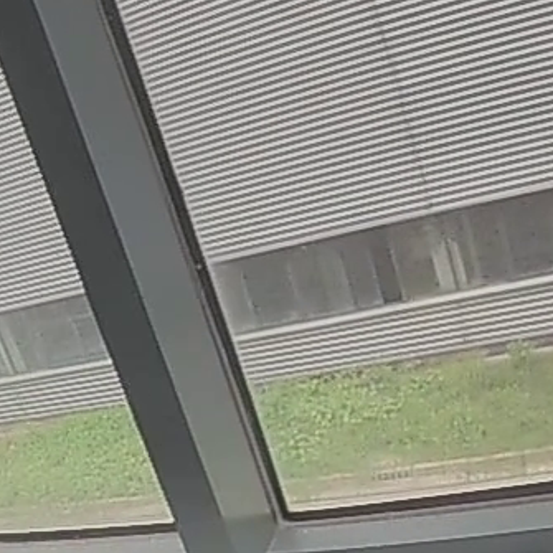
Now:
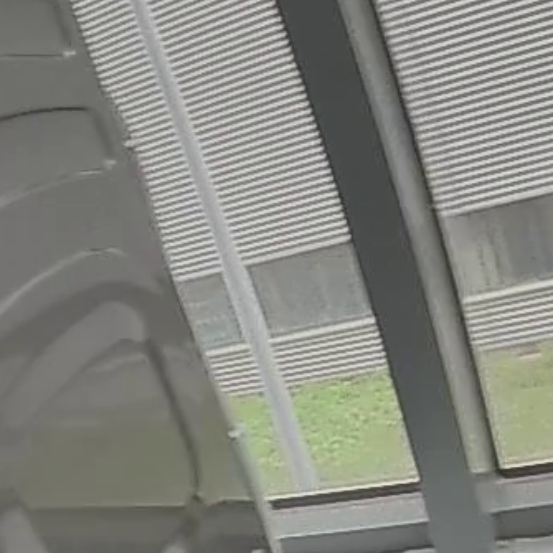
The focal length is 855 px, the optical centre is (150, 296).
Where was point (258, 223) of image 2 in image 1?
[46, 276]
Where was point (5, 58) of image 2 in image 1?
out of view
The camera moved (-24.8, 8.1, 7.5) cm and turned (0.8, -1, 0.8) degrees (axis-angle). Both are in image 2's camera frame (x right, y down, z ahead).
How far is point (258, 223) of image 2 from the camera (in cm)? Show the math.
In image 1: (46, 276)
Lens distortion: small
Without the rotation = (46, 276) rotated by (-0.8, 1, -0.8) degrees = (61, 289)
Parallax in x = 61 - 258 = -197 px
Pixels from centre = 61 - 150 = -89 px
Depth = (focal length · move right - pixels from centre · move ahead) / parallax = (855 · (-24.8) - (-89) · 7.5) / (-197) = (-21204 - (-667.5)) / (-197) = -20536.5 / (-197) = 104.2 cm
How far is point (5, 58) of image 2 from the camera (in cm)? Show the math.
In image 1: out of view, so can't triangulate
Depth by eye ≈ 52.4 cm
